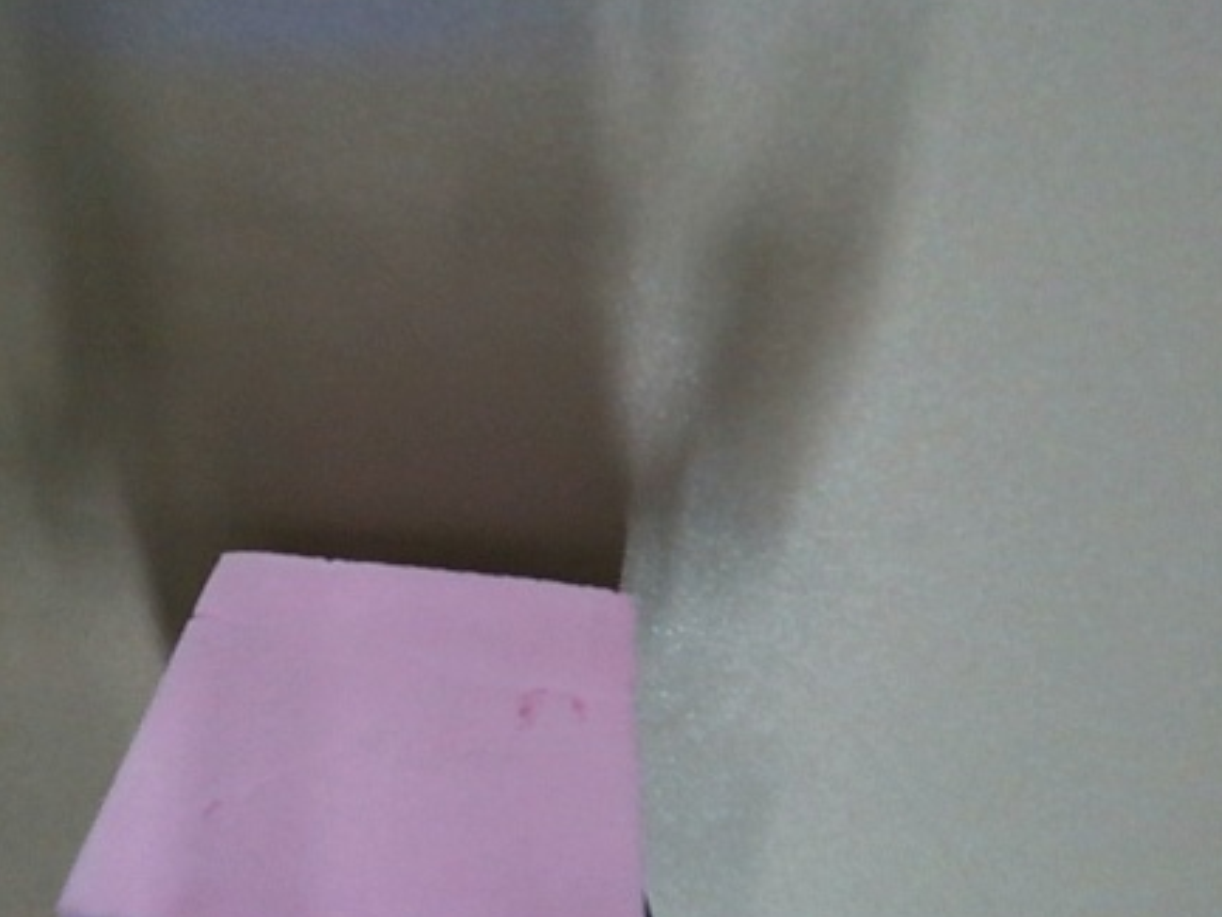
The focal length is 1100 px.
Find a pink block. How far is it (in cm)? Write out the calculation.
Position in the image: (379, 760)
Endpoints: (134, 746), (635, 784)
Span in the image = √((635 − 134)² + (784 − 746)²) = 502 px
Actual span ≈ 6.0 cm
Depth = focal length × actual span / span in the image = 1100 × 6.0 / 502 = 13.1 cm
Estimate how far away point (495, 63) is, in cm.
12.7
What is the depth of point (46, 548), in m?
0.169
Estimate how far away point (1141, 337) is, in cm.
13.7
